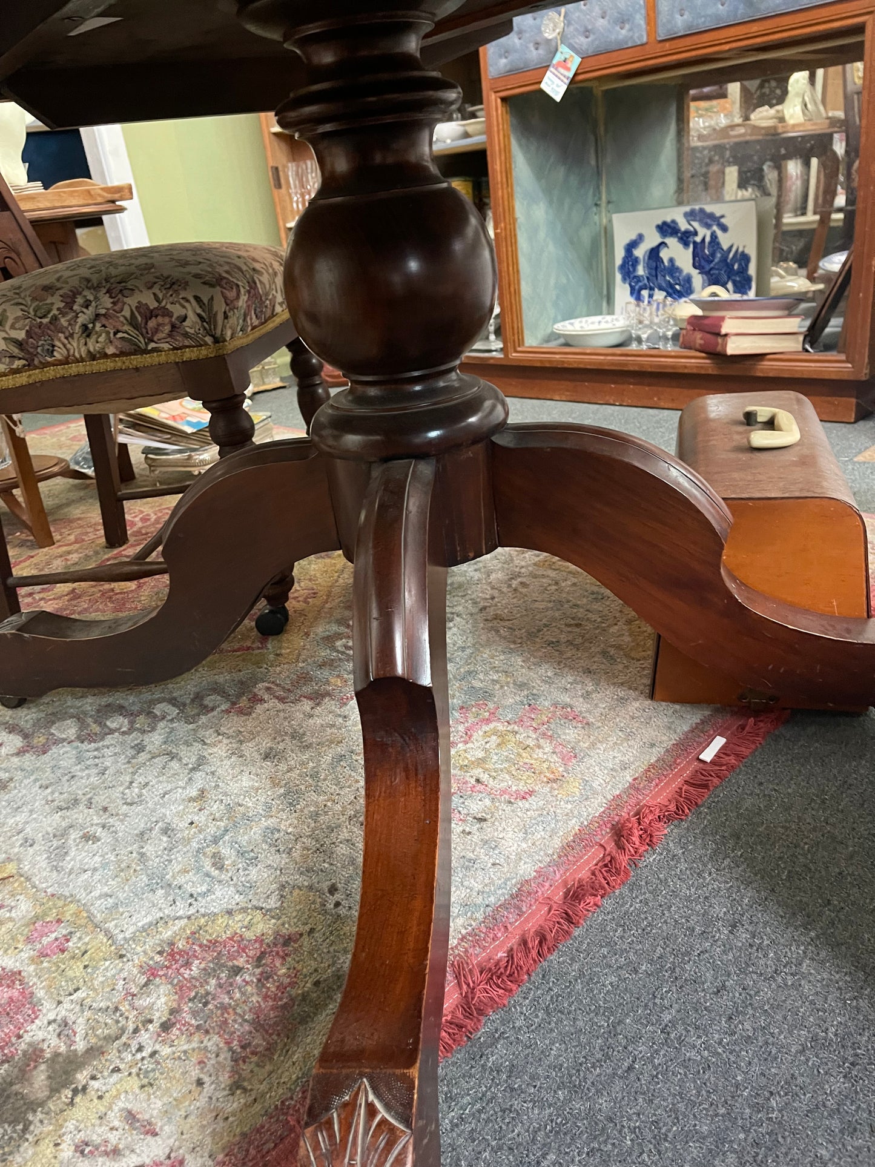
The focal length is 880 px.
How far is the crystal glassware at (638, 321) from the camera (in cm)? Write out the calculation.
Endpoints: (635, 300), (638, 349)
Real size ≈ 12.0 cm
Size in pixels = √((638 - 635)² + (349 - 300)²) = 49 px
Distance from the camera = focal length · real size / size in pixels = 880 · 12.0 / 49 = 215.5 cm
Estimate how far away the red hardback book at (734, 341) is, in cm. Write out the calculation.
Endpoints: (679, 341), (802, 345)
Real size ≈ 24.7 cm
Size in pixels = √((802 - 679)² + (345 - 341)²) = 123 px
Distance from the camera = focal length · real size / size in pixels = 880 · 24.7 / 123 = 176.7 cm
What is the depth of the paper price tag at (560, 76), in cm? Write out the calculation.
Endpoints: (571, 50), (548, 95)
Real size ≈ 10.7 cm
Size in pixels = √((571 - 548)² + (95 - 50)²) = 51 px
Distance from the camera = focal length · real size / size in pixels = 880 · 10.7 / 51 = 184.6 cm
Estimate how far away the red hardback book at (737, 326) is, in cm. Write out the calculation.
Endpoints: (686, 325), (799, 325)
Real size ≈ 22.8 cm
Size in pixels = 799 - 686 = 113 px
Distance from the camera = focal length · real size / size in pixels = 880 · 22.8 / 113 = 177.6 cm
